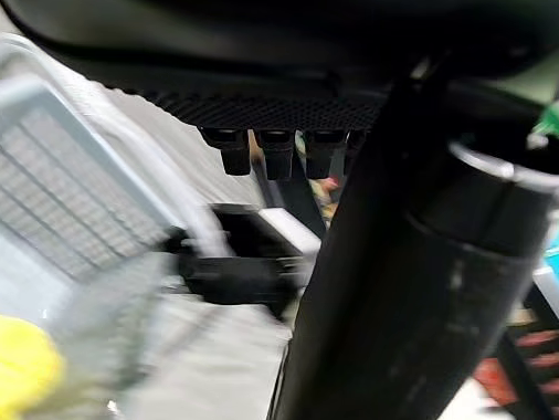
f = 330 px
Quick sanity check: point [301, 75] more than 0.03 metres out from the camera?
yes
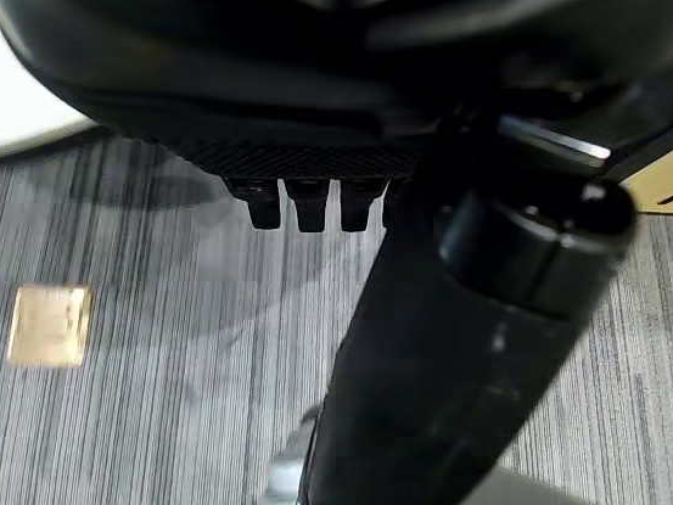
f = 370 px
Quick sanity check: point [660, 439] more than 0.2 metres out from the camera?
yes
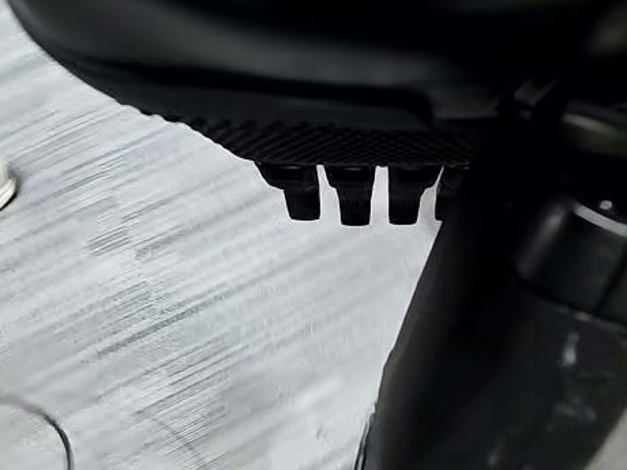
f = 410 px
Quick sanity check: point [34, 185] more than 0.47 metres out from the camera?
yes
